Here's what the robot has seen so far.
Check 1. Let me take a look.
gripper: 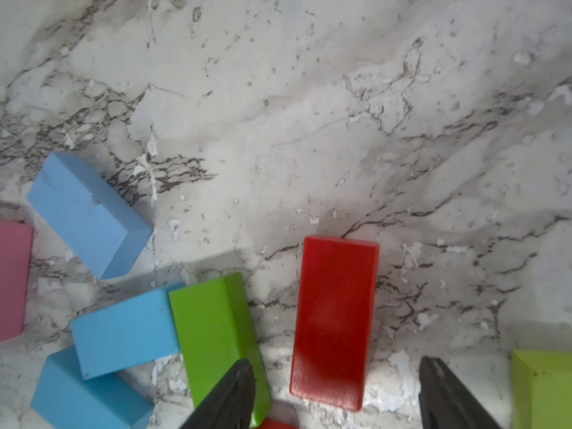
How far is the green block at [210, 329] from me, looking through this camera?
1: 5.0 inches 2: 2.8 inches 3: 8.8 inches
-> 1
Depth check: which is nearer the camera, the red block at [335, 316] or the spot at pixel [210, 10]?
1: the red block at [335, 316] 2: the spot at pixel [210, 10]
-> 1
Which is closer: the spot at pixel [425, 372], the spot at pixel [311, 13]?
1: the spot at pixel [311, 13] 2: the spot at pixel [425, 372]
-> 2
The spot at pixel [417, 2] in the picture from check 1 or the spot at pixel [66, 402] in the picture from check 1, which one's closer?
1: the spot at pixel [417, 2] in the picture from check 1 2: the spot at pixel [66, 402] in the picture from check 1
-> 1
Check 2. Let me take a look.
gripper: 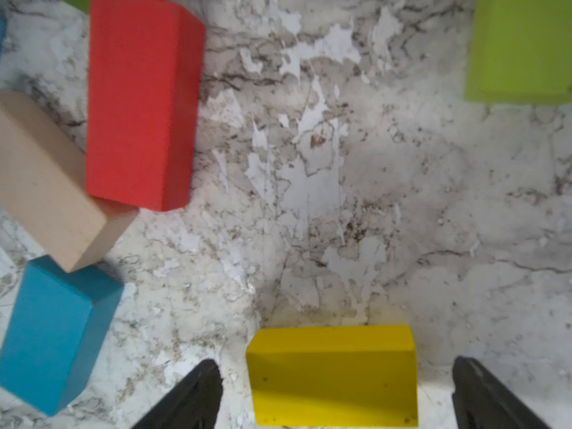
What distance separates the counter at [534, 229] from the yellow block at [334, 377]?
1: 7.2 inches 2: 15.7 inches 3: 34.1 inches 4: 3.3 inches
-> 4
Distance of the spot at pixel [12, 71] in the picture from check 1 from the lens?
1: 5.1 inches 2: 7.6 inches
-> 2
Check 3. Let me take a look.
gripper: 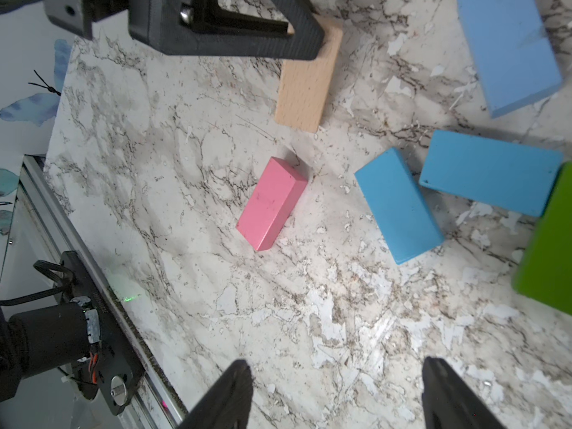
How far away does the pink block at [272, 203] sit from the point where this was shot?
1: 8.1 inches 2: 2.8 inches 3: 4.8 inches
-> 1
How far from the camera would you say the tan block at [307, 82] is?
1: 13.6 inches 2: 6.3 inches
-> 2
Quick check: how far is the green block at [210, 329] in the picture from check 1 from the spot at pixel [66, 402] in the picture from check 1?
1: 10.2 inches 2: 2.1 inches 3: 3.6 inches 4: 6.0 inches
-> 3
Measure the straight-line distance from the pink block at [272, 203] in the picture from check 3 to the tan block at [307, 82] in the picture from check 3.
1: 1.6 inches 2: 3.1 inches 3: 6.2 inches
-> 2
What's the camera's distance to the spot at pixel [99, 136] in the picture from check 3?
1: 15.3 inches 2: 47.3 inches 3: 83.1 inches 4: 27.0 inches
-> 1
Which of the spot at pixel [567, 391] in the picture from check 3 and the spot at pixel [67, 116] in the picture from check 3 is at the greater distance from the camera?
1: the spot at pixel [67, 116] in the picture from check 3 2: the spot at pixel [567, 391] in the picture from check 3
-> 1
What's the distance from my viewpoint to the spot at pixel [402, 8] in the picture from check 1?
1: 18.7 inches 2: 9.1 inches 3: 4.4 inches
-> 3
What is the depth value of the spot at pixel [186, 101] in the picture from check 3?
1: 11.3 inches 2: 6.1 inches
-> 1
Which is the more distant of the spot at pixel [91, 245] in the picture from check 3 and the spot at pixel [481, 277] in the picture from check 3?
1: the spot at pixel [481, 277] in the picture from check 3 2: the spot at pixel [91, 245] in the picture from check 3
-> 2
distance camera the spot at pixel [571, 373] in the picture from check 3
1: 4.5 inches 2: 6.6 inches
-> 1
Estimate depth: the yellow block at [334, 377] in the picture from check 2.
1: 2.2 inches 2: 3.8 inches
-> 2
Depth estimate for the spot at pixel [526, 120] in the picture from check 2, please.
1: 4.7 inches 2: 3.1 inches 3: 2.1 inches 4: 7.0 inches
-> 2
